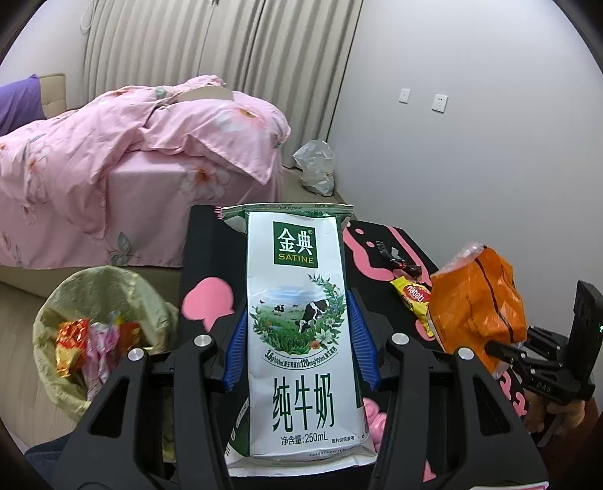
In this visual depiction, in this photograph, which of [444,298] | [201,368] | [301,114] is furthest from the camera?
[301,114]

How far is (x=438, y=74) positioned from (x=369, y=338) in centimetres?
126.4

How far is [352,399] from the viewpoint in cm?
8.7

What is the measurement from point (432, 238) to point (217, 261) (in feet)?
3.080

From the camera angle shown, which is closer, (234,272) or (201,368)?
(201,368)

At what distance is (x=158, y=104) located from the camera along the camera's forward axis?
0.425m

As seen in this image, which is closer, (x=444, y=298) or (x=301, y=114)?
(x=444, y=298)

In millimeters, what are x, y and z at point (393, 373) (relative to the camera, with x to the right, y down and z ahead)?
(31, 43, 62)

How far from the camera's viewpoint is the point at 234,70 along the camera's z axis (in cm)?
157.8

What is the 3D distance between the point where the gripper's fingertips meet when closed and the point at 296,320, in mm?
30

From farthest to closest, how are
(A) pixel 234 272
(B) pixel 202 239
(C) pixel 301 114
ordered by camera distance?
(C) pixel 301 114 > (B) pixel 202 239 > (A) pixel 234 272

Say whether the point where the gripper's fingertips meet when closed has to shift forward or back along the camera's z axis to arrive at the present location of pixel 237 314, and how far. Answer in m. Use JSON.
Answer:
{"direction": "back", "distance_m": 0.036}

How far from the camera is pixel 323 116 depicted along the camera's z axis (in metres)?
2.023

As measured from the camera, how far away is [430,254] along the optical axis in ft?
3.032

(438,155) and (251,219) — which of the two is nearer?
(251,219)

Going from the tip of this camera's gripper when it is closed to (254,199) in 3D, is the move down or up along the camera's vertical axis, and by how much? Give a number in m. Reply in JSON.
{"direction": "up", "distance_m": 0.121}

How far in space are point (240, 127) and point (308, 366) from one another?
16.22 inches

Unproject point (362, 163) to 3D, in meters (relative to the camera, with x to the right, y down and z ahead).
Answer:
(0.447, -0.548, 1.531)

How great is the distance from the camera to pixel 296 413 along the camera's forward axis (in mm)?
81

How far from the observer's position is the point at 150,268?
0.513m

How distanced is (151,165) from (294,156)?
5.055 ft

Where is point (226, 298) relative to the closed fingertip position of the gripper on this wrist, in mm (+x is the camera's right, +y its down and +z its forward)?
(-86, 33, 129)

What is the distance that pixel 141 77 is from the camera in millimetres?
1373

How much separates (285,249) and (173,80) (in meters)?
2.332

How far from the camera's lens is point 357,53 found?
149.6 centimetres

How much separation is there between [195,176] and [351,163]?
1.483m

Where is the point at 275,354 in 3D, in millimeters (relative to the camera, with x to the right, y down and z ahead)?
(-10, 50, 92)
